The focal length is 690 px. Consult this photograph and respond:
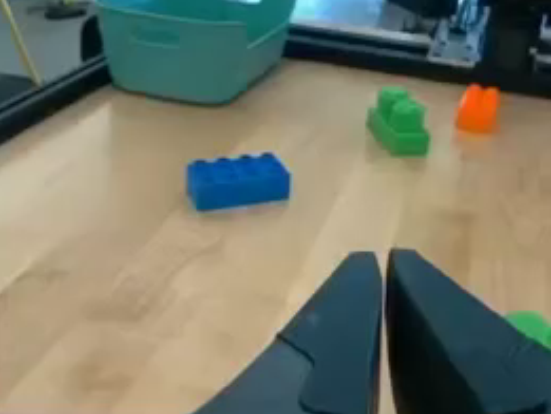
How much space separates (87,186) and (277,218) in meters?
0.13

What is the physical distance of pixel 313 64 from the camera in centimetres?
72.8

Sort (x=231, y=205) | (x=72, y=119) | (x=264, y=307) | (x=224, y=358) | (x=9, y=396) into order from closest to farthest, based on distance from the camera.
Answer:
1. (x=9, y=396)
2. (x=224, y=358)
3. (x=264, y=307)
4. (x=231, y=205)
5. (x=72, y=119)

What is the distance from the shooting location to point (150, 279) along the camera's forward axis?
0.38 meters

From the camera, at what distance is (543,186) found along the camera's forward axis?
1.649ft

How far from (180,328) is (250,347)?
0.122 ft

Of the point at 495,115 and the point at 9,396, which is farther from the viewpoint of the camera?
the point at 495,115

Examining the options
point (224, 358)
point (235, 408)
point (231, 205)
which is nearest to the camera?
point (235, 408)

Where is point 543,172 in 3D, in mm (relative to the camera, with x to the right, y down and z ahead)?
(212, -27, 525)

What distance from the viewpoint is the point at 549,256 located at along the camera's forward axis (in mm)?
419

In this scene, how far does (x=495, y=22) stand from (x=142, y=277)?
0.48 metres

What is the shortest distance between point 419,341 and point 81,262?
0.33 m

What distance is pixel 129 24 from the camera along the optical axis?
576 millimetres

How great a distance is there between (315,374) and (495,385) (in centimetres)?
1.7

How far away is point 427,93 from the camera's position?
0.67m

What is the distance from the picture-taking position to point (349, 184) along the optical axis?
0.49 m

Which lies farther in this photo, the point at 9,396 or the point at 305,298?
the point at 305,298

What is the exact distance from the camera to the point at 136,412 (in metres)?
0.29

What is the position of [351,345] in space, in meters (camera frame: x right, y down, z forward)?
(0.008, 0.015, 0.074)

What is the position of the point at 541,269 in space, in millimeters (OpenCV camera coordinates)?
(162, 38, 406)

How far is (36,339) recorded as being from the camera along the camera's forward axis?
1.091 feet

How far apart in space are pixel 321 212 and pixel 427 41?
16.15 inches

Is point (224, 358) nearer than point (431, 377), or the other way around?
point (431, 377)
